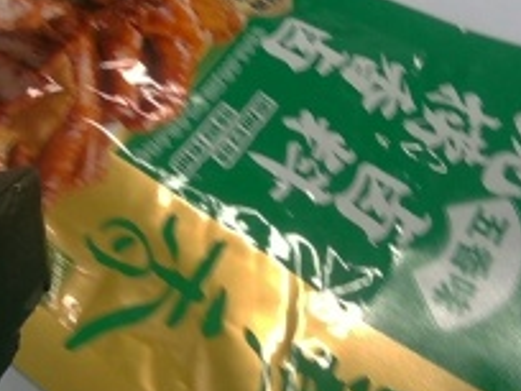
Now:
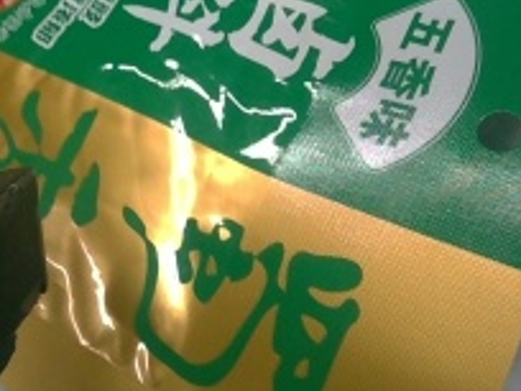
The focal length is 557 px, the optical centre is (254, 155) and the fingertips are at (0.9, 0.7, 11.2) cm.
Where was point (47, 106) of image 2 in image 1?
[183, 229]
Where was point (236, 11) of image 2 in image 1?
[340, 176]
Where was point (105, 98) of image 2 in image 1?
[233, 232]
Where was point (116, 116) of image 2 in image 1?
[241, 249]
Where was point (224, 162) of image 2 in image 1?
[326, 302]
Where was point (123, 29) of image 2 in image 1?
[248, 173]
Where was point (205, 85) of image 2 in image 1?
[314, 236]
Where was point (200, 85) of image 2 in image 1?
[310, 235]
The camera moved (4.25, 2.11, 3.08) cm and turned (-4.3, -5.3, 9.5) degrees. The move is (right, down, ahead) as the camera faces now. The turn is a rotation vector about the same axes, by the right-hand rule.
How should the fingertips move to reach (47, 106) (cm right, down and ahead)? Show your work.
Same point in image 1: (183, 229)
Lens distortion: small
Without the rotation = (183, 229) rotated by (4.3, 5.3, -9.5) degrees = (245, 193)
Parallax in x = 245 − 47 = 198 px
Pixels from centre = 245 − 254 = -9 px
Depth = (focal length × move right − pixels from centre × move ahead) / parallax = (557 × 4.25 − (-9) × 3.08) / 198 = (2367.25 − (-27.72)) / 198 = 2394.97 / 198 = 12.1 cm
Right of the camera = (x − centre x) × depth / focal length = (47 − 254) × 12.1 / 557 = -4.5 cm
Down from the camera = (y − centre y) × depth / focal length = (106 − 155) × 12.1 / 557 = -1.1 cm
From the fingertips = (right, down, depth) − fingertips = (-4.5, -1.1, 12.1) − (0.9, 0.7, 11.2) = (-5.4, -1.8, 0.9) cm
If I closed now, would that point be between the fingertips? no
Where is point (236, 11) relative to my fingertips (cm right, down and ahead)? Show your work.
Same point in image 1: (340, 176)
Lens distortion: small
Without the rotation = (340, 176) rotated by (4.3, 5.3, -9.5) degrees = (392, 115)
Parallax in x = 392 − 236 = 156 px
Pixels from centre = 392 − 254 = 138 px
Depth = (focal length × move right − pixels from centre × move ahead) / parallax = (557 × 4.25 − 138 × 3.08) / 156 = (2367.25 − 425.04) / 156 = 1942.21 / 156 = 12.5 cm
Right of the camera = (x − centre x) × depth / focal length = (236 − 254) × 12.5 / 557 = -0.4 cm
Down from the camera = (y − centre y) × depth / focal length = (11 − 155) × 12.5 / 557 = -3.2 cm
From the fingertips = (right, down, depth) − fingertips = (-0.4, -3.2, 12.5) − (0.9, 0.7, 11.2) = (-1.3, -3.9, 1.3) cm
If I closed now, would that point be between the fingertips? no
